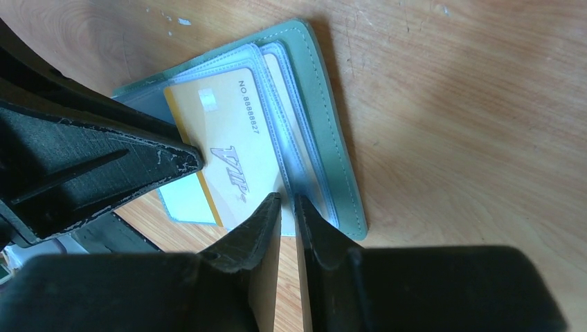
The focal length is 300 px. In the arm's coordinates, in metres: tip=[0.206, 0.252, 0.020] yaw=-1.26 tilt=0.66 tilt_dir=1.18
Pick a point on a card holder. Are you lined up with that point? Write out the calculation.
Card holder: pixel (296, 48)
Spot straight below the gripper: (298, 190)
Gap right in the picture ≈ 0.004 m
Gap up in the picture ≈ 0.070 m
Picture right, in the arm's axes = (cos(yaw), sin(yaw)) = (cos(-1.26), sin(-1.26)) = (0.306, -0.952)
Picture up, in the arm's axes = (-sin(yaw), cos(yaw)) = (0.952, 0.306)
Move = gap right * picture right + gap up * picture up = 0.004 * (0.306, -0.952) + 0.070 * (0.952, 0.306) = (0.068, 0.018) m
Target = tip + move = (0.206, 0.252) + (0.068, 0.018) = (0.274, 0.270) m
Length of the move = sqrt(0.068^2 + 0.018^2) = 0.070 m
Lined up (within 0.02 m)? 0.070 >= 0.02, so no
